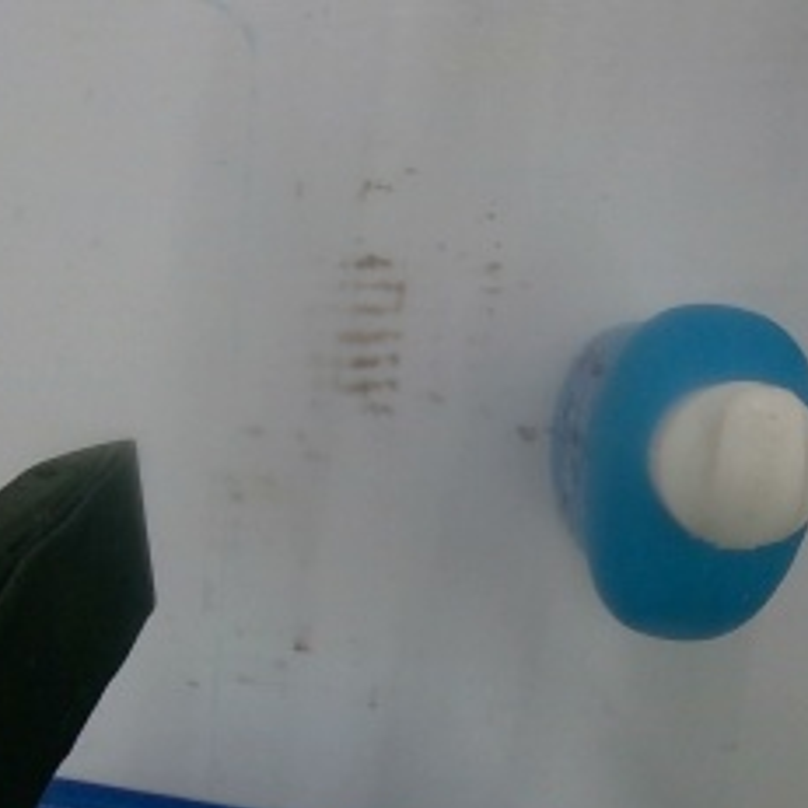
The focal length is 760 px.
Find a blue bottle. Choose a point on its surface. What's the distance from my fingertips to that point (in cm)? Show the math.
Where the fingertips would meet: at (474, 470), depth ≈ 11.4 cm
Blue bottle: at (690, 473), depth ≈ 14.7 cm
Forward = object depth - fingertip depth = 14.7 - 11.4 = 3.3 cm
Right of the fingertips ≈ 4.5 cm
Down from the fingertips ≈ 0.3 cm
Distance = sqrt(forward^2 + right^2 + down^2) = sqrt(3.3^2 + 4.5^2 + 0.3^2) = 5.6 cm
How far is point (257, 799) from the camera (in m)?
0.36
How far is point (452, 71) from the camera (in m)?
0.34
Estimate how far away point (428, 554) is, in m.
0.35
